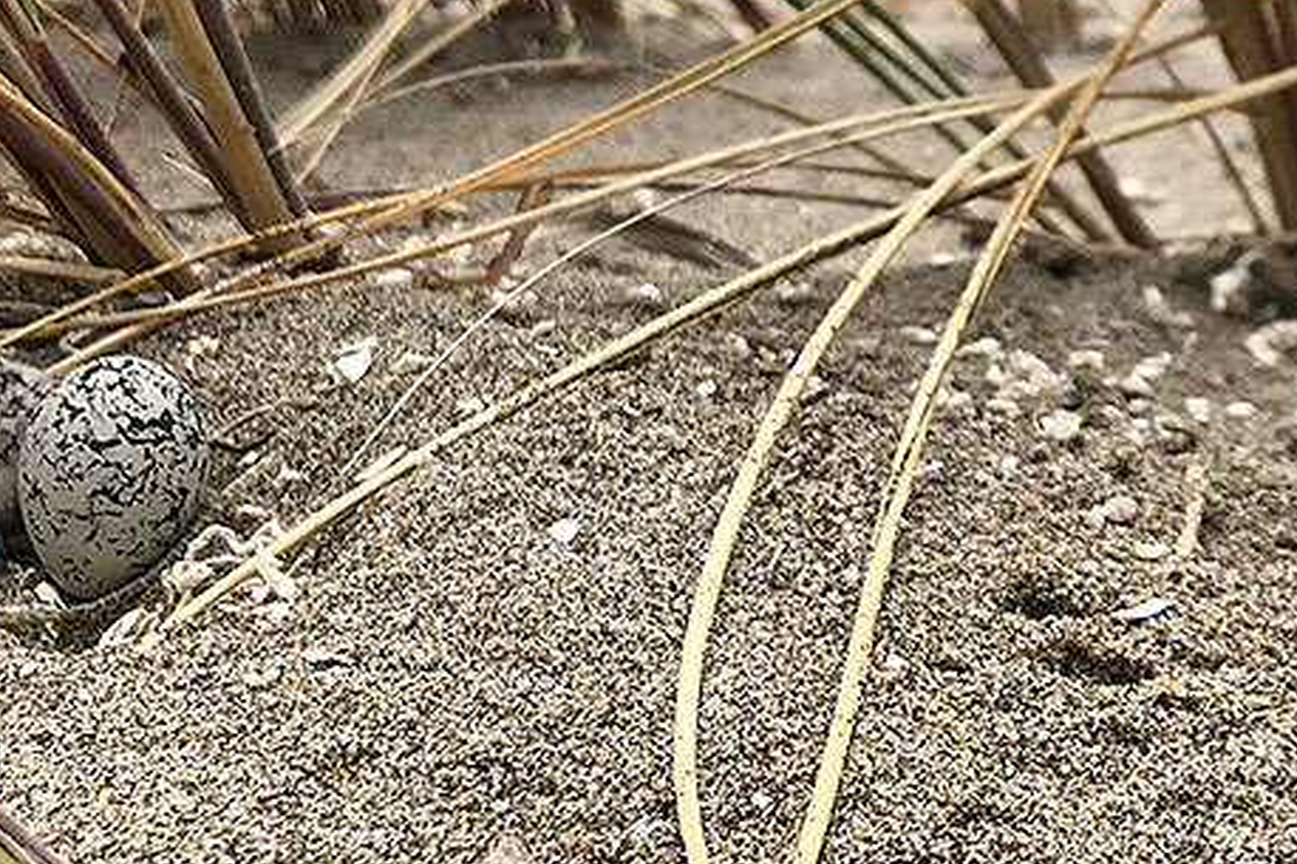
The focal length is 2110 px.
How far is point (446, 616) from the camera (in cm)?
22.9
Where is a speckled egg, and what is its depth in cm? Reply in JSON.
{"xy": [111, 474], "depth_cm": 24.1}
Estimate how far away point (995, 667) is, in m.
0.23
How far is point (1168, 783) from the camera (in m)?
0.21
